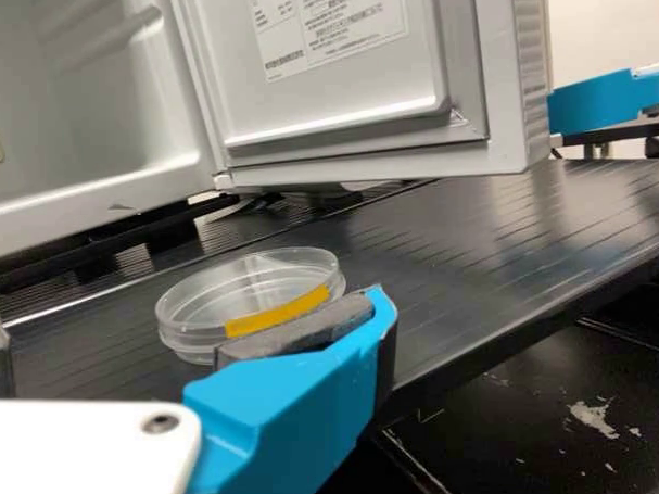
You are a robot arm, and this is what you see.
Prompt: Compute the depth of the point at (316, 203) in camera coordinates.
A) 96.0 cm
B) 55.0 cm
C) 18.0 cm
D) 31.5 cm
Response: B)

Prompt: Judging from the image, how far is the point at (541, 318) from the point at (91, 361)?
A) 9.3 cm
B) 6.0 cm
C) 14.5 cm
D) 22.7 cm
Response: D)

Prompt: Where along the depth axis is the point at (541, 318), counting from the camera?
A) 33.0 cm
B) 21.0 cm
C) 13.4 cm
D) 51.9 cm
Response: B)

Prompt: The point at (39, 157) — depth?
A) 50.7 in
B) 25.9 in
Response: B)

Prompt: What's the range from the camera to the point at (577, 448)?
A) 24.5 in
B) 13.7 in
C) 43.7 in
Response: B)

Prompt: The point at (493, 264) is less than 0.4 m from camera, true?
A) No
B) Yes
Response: B)

